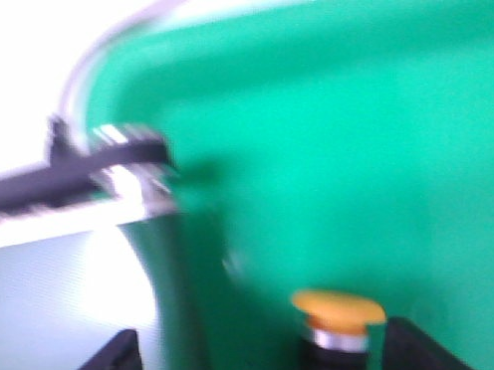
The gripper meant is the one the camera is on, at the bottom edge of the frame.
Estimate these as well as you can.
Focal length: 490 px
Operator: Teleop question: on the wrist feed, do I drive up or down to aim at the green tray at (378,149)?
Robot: Up.
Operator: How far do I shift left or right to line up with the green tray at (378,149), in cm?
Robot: Right 5.3 cm.
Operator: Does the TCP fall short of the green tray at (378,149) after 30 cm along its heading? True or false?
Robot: False.
